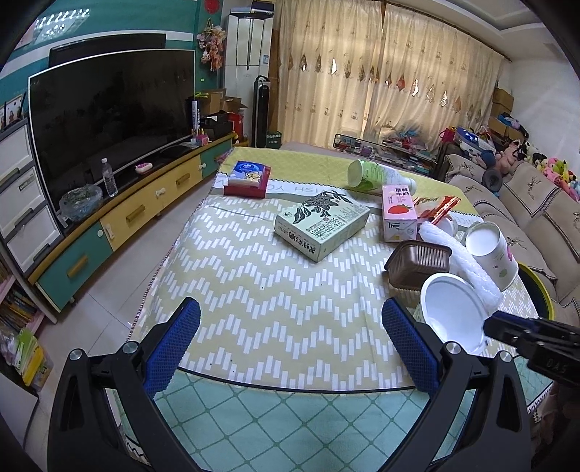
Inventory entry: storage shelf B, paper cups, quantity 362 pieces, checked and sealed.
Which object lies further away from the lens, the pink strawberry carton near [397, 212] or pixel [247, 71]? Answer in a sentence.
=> Of the pink strawberry carton near [397, 212] and pixel [247, 71], the one sitting further away is pixel [247, 71].
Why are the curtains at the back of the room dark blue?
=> The curtains are not dark blue; they are a cream colour.
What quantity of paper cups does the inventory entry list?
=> 362 pieces
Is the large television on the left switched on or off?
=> The television's screen is dark, so it appears to be off.
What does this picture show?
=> A living room with a patterned table holding boxes, containers and a bottle, with black gripper fingers with blue pads in the foreground, a television on the left and a sofa on the right.
